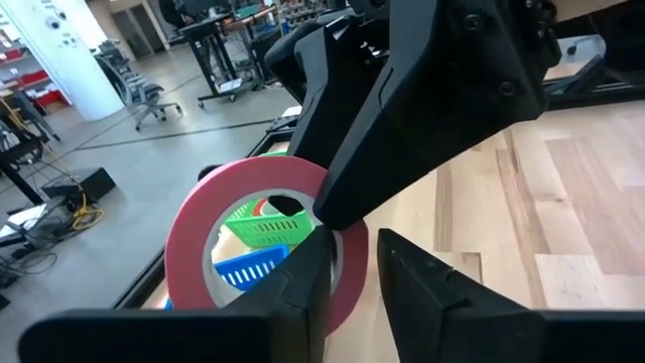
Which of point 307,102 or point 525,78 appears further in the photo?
point 307,102

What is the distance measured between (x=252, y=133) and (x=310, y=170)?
3.055 m

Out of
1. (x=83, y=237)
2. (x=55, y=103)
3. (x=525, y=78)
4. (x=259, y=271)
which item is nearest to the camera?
(x=525, y=78)

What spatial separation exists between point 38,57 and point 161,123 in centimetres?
153.1

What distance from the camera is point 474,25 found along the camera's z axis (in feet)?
0.288

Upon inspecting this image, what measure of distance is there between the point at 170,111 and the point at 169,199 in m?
2.372

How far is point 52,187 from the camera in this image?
2.892 meters

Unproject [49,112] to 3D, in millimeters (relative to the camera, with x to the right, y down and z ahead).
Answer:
(-4008, -1059, 4701)

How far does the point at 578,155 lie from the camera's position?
1.226 ft

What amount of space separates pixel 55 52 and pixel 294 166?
523.0 cm

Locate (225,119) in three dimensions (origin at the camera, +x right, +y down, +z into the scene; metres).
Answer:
(-1.093, -0.718, 3.567)

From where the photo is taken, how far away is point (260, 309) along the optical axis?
5.8 centimetres

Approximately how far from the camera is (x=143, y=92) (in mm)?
4331

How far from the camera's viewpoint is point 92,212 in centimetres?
273.4

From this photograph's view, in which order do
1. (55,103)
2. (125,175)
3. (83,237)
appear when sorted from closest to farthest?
(83,237) < (125,175) < (55,103)

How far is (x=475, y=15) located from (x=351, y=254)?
7.6 cm

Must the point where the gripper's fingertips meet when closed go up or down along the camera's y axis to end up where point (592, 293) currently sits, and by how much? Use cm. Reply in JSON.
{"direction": "down", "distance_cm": 6.4}

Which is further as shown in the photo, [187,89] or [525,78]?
[187,89]

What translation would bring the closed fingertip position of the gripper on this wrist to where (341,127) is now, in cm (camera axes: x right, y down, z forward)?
(-0.3, -4.3, 2.9)

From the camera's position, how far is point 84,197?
9.255 feet

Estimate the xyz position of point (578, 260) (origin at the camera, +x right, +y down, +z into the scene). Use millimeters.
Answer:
(212, 63, 270)

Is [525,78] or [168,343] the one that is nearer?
[168,343]

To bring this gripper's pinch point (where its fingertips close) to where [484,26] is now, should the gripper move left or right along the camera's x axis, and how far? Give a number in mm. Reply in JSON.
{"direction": "right", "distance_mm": 32}

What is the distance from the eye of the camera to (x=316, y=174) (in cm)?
9.9

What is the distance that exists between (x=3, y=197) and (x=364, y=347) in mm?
4430

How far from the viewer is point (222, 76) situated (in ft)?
13.355

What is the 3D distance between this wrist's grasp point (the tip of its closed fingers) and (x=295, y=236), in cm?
26.8
